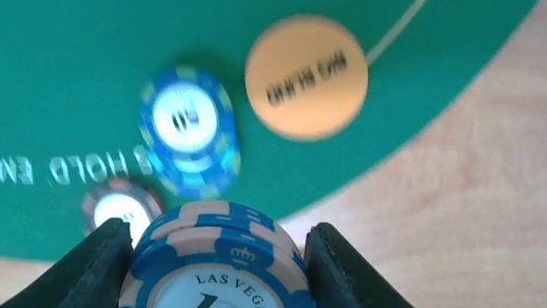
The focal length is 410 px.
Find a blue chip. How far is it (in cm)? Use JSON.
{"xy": [206, 287], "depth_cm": 7.6}
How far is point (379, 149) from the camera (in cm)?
17.0
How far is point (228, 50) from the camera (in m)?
0.172
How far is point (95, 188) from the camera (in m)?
0.191
